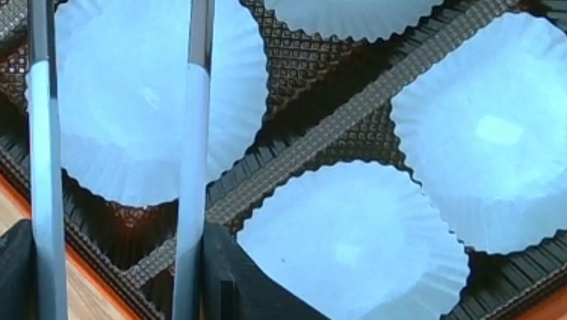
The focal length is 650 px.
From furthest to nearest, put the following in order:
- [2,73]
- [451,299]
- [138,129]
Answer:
1. [451,299]
2. [138,129]
3. [2,73]

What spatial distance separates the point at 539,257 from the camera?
11.05 inches

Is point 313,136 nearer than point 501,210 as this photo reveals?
Yes

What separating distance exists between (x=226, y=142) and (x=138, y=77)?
0.144 feet

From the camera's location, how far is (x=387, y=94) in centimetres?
24.0

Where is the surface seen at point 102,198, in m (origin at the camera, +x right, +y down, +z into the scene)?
(-0.073, 0.016, 0.255)

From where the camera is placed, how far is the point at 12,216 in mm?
279

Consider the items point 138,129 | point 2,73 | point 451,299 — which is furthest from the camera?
point 451,299

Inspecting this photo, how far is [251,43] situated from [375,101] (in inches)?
2.03

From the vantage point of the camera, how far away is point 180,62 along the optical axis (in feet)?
0.834

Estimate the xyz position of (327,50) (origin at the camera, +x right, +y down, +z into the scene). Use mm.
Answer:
(16, -43, 260)

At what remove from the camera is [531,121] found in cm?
29.4

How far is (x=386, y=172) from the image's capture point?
274 millimetres

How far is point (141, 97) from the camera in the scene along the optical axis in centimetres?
26.0

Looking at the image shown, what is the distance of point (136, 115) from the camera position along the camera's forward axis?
0.861 feet

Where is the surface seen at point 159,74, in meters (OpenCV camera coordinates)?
(-0.050, -0.034, 0.256)

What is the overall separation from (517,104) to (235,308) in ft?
0.744

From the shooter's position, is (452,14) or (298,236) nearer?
(452,14)

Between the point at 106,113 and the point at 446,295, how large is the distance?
15.8cm

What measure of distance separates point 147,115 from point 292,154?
0.063m

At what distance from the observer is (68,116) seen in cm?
25.6

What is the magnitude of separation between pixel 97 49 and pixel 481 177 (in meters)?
0.171
